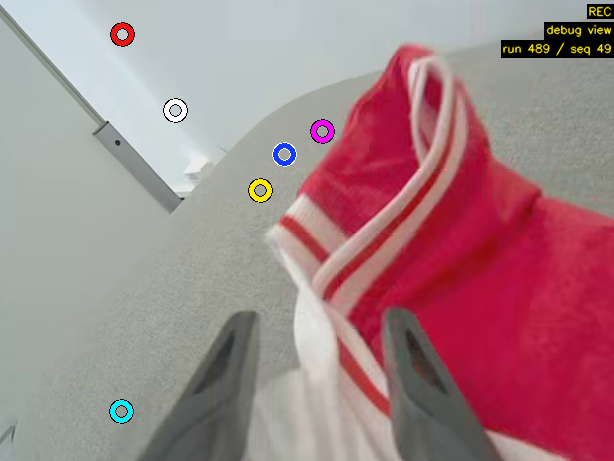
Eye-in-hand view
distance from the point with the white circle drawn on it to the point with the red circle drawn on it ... 175 mm.
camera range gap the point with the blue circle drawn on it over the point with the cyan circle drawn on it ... 157 mm.
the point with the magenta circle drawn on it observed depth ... 450 mm.
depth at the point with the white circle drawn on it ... 1121 mm.
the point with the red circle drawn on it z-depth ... 1033 mm.
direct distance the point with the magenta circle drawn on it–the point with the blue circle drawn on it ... 40 mm.
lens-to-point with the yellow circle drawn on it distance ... 420 mm.
